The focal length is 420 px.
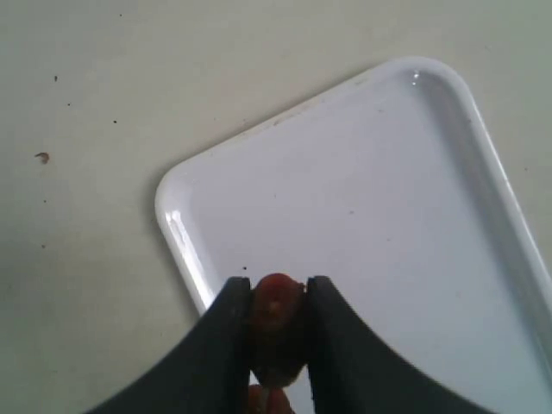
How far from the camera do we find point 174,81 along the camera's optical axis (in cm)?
26.4

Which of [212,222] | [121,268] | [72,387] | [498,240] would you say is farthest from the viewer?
[72,387]

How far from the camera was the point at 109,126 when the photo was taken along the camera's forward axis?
286mm

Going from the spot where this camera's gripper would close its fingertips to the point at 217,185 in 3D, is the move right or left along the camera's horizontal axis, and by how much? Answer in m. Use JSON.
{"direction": "left", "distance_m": 0.037}

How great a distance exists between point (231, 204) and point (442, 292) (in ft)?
0.43

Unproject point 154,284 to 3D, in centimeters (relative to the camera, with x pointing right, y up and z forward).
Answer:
(-8.3, -6.5, 29.6)

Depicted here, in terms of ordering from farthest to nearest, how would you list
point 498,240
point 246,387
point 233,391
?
point 498,240 > point 246,387 > point 233,391

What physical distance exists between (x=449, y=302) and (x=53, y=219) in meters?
0.27

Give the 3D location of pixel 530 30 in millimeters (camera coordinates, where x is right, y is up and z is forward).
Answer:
(120, 75, 201)

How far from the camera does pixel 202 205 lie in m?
0.27

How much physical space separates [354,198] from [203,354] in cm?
17.3

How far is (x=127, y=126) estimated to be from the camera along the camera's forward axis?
0.921 ft

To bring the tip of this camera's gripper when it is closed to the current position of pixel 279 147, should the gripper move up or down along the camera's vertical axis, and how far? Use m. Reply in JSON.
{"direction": "up", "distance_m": 0.059}

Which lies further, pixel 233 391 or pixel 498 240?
pixel 498 240

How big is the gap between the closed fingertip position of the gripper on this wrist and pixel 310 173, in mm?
133

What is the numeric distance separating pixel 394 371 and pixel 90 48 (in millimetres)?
279

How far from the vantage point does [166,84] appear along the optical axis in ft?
0.87

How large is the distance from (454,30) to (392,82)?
37 millimetres

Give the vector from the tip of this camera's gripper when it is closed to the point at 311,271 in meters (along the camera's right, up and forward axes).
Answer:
(0.021, -0.015, 0.135)

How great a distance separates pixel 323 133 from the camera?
238 mm

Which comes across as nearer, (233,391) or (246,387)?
(233,391)

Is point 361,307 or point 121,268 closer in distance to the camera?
point 361,307

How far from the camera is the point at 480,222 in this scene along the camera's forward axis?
8.71 inches

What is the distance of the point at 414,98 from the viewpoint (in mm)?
220

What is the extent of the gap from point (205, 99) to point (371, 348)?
20.7 cm

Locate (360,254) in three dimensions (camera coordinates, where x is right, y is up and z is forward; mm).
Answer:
(49, -37, 244)

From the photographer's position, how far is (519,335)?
225 millimetres
